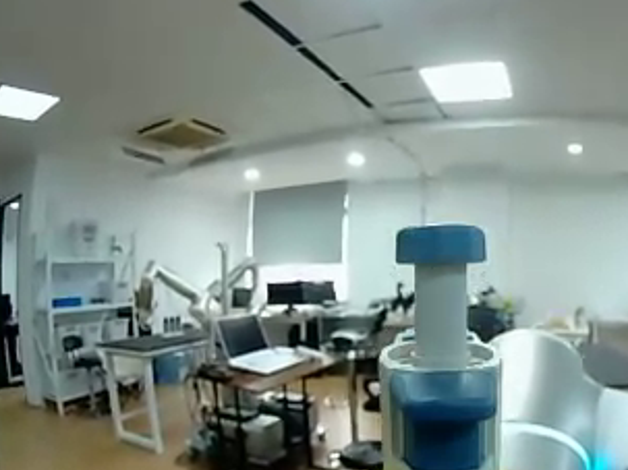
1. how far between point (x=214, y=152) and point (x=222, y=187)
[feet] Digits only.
4.5
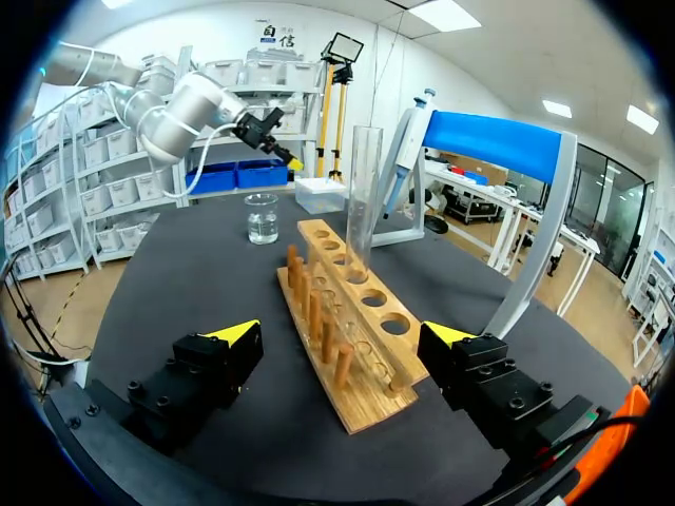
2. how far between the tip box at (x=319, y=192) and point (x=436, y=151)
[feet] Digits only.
10.5
